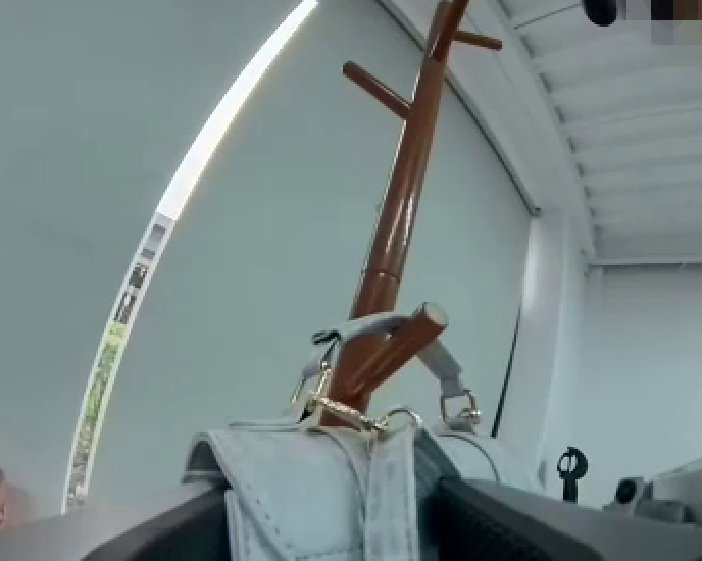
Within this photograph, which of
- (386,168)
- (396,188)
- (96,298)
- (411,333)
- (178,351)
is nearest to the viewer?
(411,333)

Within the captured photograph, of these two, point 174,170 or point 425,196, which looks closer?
point 174,170

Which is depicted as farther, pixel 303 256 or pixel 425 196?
pixel 425 196

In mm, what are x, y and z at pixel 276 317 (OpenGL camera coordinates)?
(-162, -78, -652)

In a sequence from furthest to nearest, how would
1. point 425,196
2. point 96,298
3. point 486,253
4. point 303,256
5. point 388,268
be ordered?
point 486,253 → point 425,196 → point 303,256 → point 96,298 → point 388,268

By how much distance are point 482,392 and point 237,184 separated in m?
1.32

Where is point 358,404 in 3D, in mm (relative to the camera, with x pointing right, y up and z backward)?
(4, -66, -154)

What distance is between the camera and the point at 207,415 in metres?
0.52

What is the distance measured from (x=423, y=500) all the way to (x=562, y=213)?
7.755 ft

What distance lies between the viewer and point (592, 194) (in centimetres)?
205.3

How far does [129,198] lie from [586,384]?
2997mm

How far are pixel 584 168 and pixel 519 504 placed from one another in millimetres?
2590

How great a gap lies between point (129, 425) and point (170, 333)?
0.18 m

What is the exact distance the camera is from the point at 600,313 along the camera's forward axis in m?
2.27

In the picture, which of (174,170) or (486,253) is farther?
(486,253)

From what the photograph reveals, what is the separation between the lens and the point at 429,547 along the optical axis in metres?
0.07

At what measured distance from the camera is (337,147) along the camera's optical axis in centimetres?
83.1

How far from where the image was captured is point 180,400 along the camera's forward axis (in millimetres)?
495

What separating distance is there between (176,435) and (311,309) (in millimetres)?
397

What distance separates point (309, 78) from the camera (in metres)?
0.79

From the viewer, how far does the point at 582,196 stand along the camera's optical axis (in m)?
1.99

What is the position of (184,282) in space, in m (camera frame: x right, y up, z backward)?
(-0.309, 0.003, -0.534)

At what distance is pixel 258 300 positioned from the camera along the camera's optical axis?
0.63m
